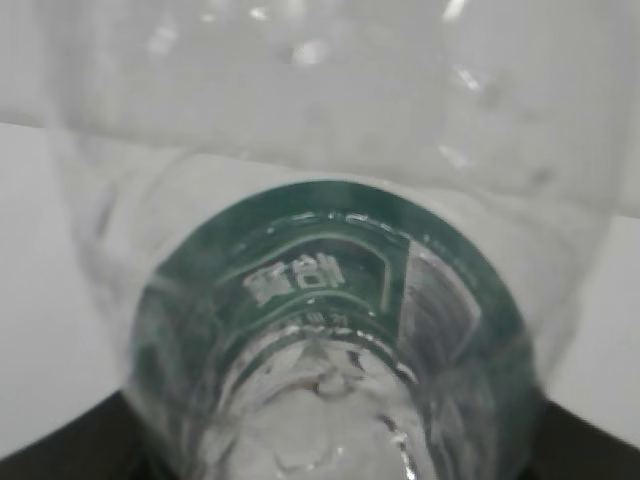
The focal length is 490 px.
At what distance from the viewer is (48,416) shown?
29.2 centimetres

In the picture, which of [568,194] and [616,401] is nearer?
[616,401]

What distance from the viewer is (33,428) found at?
0.287 m

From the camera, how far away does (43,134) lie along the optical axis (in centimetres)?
51.4

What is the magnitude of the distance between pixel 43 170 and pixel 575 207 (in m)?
0.487

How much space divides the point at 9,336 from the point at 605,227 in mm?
467

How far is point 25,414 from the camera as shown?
293mm

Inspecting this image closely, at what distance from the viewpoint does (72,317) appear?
1.133ft

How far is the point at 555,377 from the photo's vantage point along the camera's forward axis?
318 mm

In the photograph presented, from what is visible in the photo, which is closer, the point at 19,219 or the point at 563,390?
the point at 563,390

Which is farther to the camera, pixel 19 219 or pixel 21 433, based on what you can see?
pixel 19 219

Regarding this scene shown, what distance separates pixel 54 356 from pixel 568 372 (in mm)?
334

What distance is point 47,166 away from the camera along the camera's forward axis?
0.474 metres

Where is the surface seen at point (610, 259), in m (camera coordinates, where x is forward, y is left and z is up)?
(0.397, -0.231, -0.030)

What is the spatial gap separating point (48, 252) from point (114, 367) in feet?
0.431

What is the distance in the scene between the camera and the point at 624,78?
0.379m

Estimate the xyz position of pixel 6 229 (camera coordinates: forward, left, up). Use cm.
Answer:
(40.9, 26.1, -0.6)
